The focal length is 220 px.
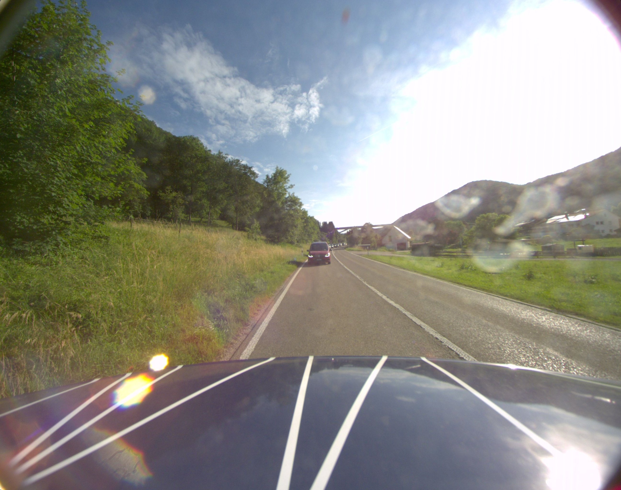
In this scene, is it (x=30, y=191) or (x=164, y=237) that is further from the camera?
(x=164, y=237)

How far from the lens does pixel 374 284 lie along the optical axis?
8673mm

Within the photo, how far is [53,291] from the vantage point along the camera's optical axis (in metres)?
3.80

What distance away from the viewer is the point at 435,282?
8807mm

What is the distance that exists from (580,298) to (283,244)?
105 ft

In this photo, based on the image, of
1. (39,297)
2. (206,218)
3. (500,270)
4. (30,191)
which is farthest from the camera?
(206,218)

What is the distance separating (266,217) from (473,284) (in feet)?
99.0

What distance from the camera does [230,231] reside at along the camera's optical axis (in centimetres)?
4489

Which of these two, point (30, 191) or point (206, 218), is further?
point (206, 218)

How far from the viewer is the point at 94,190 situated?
5.83 metres

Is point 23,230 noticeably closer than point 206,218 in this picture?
Yes

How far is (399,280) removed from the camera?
935cm

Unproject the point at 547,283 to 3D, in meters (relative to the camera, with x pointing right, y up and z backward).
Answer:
(9.68, -1.47, -8.97)

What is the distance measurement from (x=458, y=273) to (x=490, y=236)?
152 feet

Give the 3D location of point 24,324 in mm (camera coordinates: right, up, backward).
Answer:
(-4285, -1146, -3254)

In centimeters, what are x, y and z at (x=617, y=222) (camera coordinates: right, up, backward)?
(10167, 821, -7254)

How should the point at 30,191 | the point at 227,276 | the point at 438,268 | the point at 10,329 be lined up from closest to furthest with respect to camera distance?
the point at 10,329
the point at 30,191
the point at 227,276
the point at 438,268

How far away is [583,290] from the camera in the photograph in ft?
25.9

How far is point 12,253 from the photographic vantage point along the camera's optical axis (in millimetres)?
4637

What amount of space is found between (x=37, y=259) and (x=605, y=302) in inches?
585

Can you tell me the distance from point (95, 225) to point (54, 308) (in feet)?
11.6

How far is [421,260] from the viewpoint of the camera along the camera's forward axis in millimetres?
23424

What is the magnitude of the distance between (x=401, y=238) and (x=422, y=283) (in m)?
71.0
